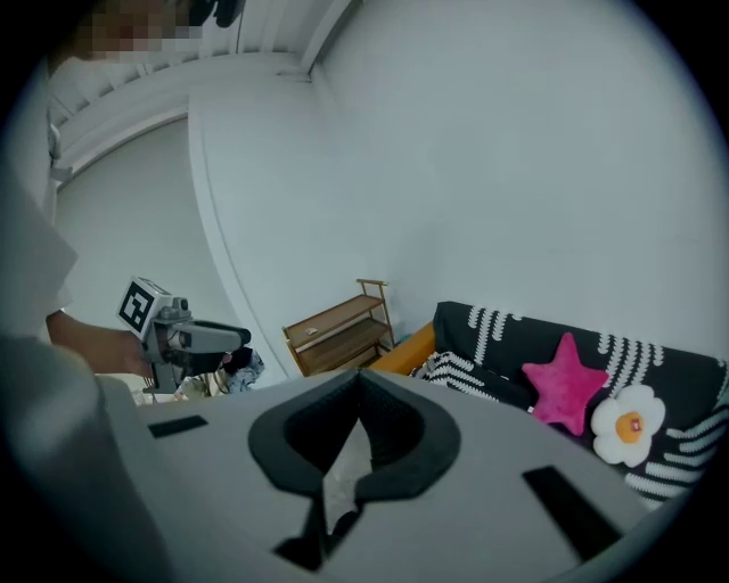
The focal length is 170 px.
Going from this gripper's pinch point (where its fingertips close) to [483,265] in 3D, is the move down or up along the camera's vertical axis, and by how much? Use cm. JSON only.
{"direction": "up", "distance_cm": 15.1}

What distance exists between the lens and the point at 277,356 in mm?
1167

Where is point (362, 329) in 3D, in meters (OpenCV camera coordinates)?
(-0.002, 0.347, 1.355)

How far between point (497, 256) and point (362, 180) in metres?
1.005

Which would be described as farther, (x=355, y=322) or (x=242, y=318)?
(x=355, y=322)

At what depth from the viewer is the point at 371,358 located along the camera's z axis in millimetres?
1588

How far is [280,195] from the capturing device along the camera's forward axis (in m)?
1.046

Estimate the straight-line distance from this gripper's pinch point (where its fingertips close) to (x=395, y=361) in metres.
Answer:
0.794

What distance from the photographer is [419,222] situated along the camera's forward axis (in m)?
0.923

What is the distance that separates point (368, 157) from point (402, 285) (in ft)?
3.052

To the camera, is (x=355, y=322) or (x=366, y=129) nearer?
(x=366, y=129)

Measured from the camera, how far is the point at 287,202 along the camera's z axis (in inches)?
42.39

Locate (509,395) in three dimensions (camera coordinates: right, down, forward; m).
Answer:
(0.647, 0.482, 0.544)

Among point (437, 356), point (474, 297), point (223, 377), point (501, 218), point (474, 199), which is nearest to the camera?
point (501, 218)

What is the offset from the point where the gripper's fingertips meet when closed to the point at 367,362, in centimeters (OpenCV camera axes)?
(4.8, 67.2, 144.6)

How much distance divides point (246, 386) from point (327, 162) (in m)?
1.853

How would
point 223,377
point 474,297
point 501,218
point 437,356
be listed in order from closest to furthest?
point 501,218 → point 474,297 → point 437,356 → point 223,377

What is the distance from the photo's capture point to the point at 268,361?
1.135 meters

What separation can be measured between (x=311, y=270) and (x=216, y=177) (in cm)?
93.8

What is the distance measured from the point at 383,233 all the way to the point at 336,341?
0.878 m

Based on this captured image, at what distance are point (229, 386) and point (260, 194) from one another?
1393 mm

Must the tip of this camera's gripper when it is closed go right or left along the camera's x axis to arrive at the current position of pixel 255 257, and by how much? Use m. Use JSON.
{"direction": "left", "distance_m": 0.706}

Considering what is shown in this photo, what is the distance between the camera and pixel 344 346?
120.5cm

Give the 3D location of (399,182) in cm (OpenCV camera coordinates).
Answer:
(21.5, -61.6, 91.7)

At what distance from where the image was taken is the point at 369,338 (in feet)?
4.009

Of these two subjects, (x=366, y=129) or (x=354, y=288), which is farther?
(x=354, y=288)

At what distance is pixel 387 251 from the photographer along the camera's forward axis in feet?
4.010
